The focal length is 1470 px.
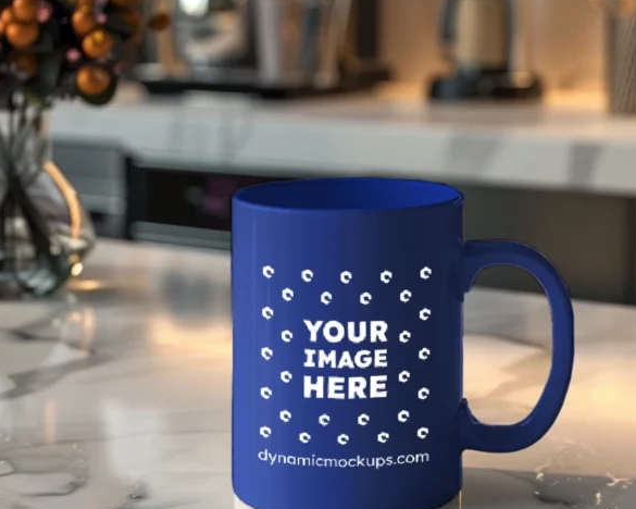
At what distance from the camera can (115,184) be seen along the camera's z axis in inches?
97.6

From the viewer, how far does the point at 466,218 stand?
2.09 m

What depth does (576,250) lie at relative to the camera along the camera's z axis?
204 centimetres

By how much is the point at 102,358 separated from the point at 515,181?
121 cm

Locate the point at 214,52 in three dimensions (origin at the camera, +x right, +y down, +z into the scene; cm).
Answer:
(-19, -37, 267)

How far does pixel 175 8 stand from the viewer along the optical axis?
274cm

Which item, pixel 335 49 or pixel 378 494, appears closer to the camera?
pixel 378 494

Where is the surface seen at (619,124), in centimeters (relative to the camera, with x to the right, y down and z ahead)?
(45, -19, 219)

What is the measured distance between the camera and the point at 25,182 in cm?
113

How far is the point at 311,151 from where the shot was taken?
2260 millimetres

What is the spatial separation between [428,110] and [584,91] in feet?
1.37

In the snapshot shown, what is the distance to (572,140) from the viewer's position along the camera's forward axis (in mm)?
2018

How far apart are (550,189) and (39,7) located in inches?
44.8

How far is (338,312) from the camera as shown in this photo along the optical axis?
64 cm

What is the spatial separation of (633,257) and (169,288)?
3.28 feet

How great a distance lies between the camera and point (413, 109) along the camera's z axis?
2.45 metres

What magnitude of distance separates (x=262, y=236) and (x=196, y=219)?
1.74 m

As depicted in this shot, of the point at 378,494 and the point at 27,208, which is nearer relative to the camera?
the point at 378,494

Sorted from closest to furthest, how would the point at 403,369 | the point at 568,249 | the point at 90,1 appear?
the point at 403,369 < the point at 90,1 < the point at 568,249

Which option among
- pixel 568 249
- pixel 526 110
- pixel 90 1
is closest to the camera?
pixel 90 1

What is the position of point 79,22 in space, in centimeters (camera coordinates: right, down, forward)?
(-17, -16, 104)

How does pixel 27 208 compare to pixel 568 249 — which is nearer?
pixel 27 208

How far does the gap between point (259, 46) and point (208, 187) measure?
0.39 metres
